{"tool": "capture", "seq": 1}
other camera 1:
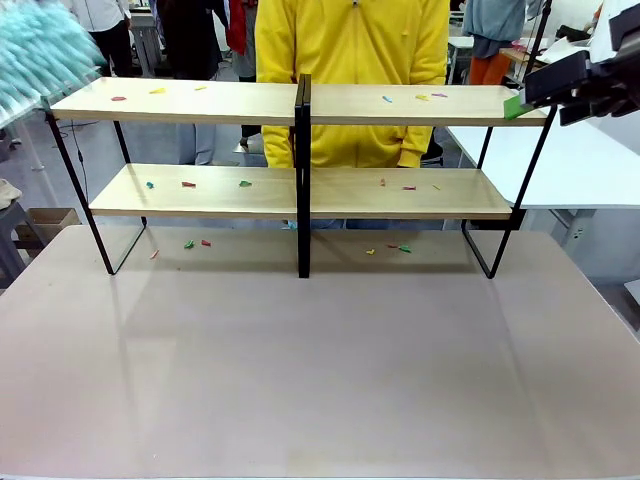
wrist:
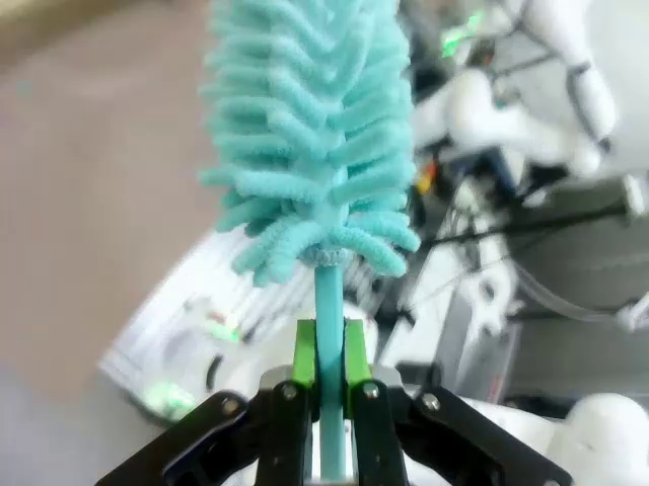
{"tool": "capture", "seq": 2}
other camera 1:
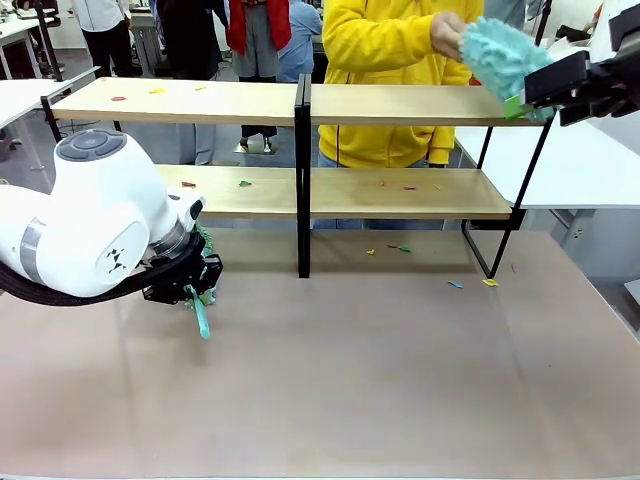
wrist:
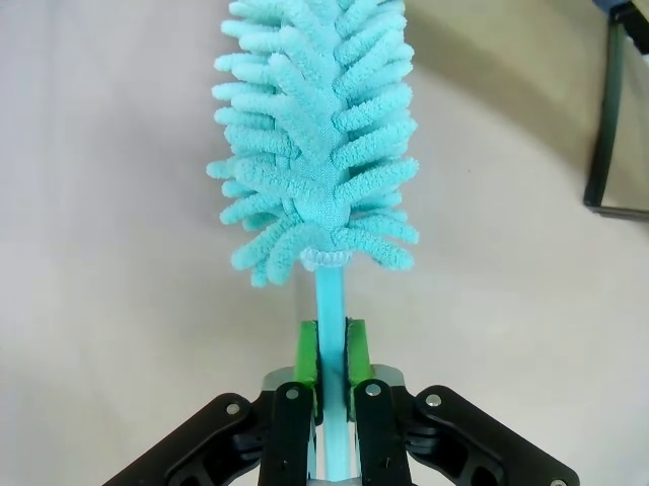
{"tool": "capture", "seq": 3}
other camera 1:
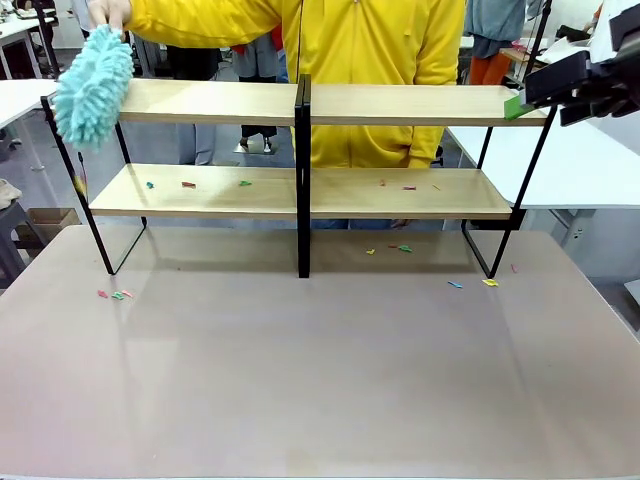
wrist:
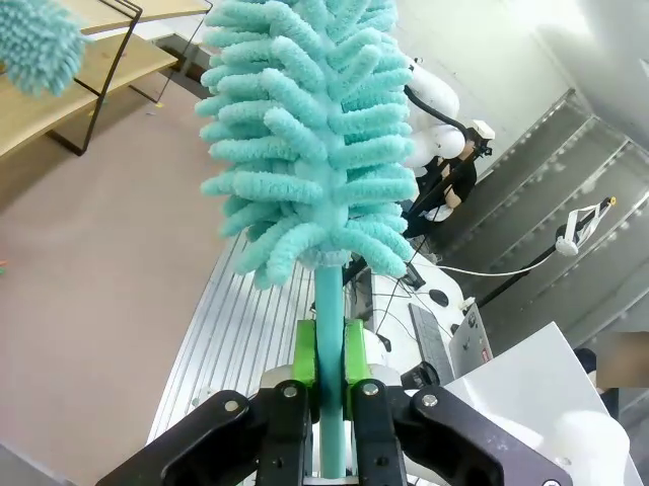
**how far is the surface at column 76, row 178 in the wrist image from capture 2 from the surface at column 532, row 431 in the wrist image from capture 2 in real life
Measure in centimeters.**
39.5 cm

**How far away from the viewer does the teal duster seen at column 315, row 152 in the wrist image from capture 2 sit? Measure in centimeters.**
10.7 cm

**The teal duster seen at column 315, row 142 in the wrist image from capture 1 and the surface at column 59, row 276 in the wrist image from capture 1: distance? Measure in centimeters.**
46.2 cm

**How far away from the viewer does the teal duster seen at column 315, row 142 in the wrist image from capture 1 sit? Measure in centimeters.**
10.4 cm

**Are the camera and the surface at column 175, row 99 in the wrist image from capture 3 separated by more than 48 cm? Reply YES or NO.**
YES

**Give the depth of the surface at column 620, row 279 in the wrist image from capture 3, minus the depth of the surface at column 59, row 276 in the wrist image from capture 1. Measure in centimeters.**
160.8 cm

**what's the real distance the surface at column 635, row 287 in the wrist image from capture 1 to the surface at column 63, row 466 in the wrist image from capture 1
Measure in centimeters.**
341.6 cm

